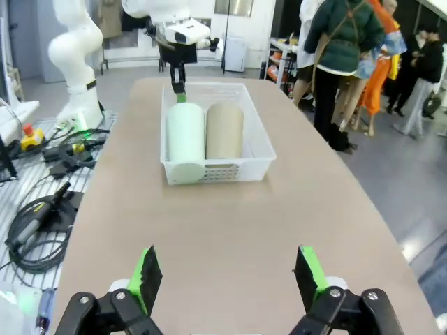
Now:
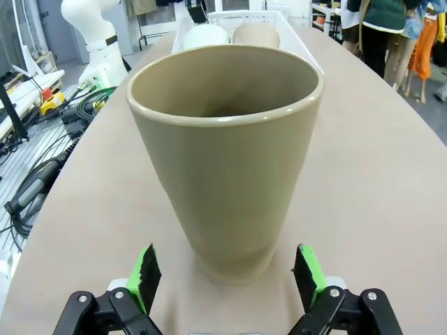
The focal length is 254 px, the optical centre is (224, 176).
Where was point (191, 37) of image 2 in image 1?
[175, 115]
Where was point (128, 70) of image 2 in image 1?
[102, 112]
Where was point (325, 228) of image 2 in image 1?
[272, 269]
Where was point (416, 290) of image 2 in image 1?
hidden
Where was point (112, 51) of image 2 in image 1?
[91, 96]
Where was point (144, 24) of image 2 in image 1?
[107, 48]
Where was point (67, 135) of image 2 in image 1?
[51, 175]
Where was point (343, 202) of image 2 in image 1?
[284, 250]
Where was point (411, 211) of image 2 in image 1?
[332, 255]
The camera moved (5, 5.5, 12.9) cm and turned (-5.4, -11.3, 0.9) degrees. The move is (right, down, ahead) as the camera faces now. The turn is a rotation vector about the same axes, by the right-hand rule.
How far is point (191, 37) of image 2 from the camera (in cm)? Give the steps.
Match in image 1: (175, 115)
Lens distortion: too large to triangulate
Depth by eye ≈ 36.5 cm
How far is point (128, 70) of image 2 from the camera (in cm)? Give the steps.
Match in image 1: (102, 112)
Lens distortion: too large to triangulate
Depth by eye ≈ 90.5 cm
